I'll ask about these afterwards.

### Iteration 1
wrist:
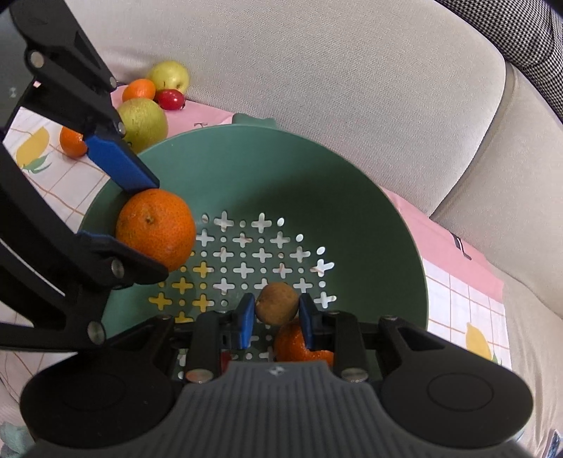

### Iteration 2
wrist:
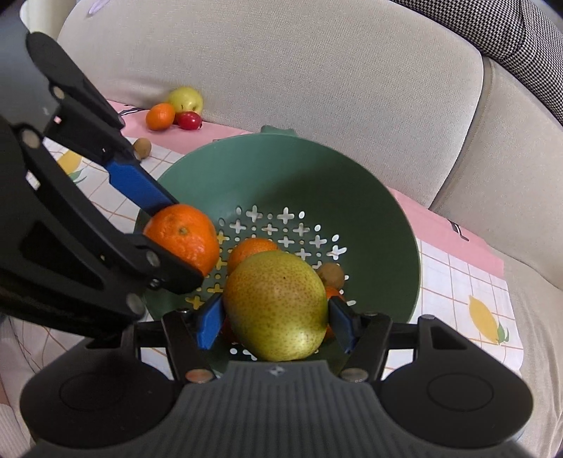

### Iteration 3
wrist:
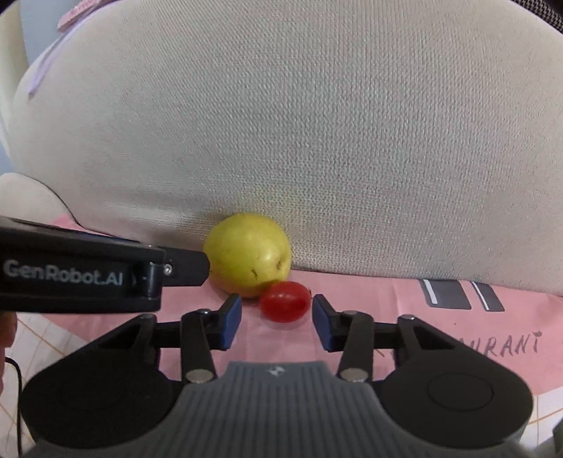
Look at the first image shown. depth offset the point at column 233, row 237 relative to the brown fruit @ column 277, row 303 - 0.081 metres
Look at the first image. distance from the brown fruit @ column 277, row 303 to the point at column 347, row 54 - 0.305 metres
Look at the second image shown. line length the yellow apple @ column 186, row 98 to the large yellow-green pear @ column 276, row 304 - 0.364 metres
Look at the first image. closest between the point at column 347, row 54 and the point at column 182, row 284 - The point at column 182, row 284
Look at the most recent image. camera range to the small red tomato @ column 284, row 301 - 0.167 metres
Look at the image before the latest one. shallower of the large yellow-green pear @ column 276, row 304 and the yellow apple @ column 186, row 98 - The large yellow-green pear
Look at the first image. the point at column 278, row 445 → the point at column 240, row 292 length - 0.164 metres
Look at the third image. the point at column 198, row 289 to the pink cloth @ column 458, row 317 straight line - 0.205 metres
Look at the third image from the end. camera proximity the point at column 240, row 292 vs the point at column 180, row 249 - The point at column 180, row 249
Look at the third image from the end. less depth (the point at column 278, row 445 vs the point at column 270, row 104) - The point at column 278, row 445
